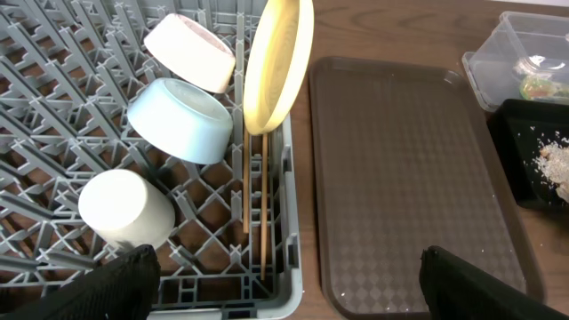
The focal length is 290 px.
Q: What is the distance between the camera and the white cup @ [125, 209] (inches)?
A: 10.0
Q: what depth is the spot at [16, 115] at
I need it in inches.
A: 15.1
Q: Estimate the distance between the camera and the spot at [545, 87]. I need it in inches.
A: 20.5
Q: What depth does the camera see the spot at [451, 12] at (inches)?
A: 24.6
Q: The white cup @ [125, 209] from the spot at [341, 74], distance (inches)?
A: 15.4
